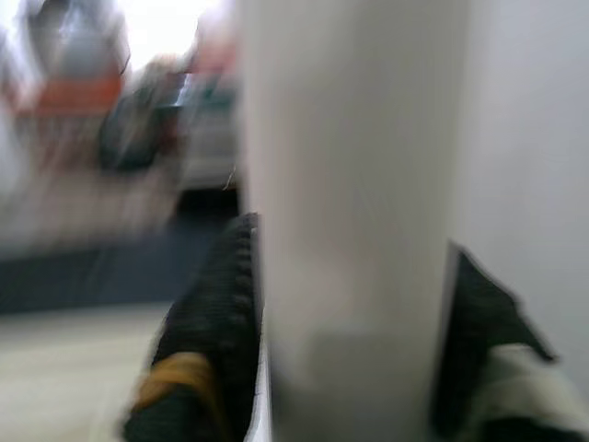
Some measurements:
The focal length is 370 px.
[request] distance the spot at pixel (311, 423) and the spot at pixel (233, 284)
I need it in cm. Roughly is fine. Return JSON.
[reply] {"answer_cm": 3}
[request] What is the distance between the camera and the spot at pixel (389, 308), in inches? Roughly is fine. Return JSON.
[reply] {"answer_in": 2}
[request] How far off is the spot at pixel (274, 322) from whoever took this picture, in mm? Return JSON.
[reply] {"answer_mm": 61}
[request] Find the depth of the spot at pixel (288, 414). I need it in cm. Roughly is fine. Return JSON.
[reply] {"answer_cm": 6}
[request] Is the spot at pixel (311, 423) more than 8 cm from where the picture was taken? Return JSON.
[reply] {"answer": false}
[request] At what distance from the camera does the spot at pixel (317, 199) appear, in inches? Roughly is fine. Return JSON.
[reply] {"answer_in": 2}
